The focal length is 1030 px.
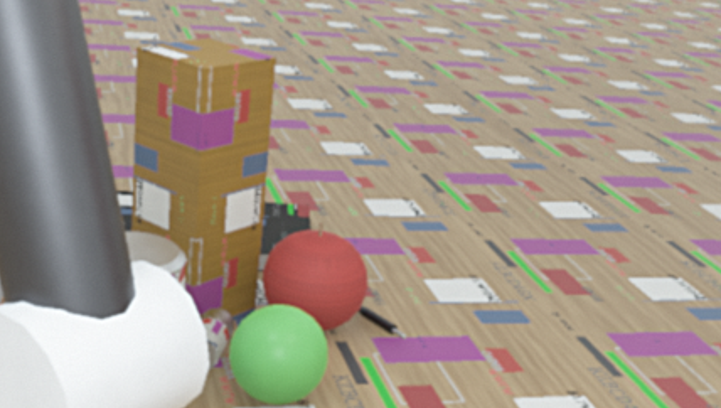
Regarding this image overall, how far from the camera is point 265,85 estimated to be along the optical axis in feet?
2.454

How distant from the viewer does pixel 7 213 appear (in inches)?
14.65

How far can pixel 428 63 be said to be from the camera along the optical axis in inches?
71.16

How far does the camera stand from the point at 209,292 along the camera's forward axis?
76.6 centimetres

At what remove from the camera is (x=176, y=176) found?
73.5 centimetres

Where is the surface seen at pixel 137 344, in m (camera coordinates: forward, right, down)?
(0.386, -0.086, 0.054)

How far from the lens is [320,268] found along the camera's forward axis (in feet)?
2.489

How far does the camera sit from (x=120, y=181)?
107.1 centimetres

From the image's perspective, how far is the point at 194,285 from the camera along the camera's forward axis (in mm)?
750

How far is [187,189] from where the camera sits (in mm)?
730
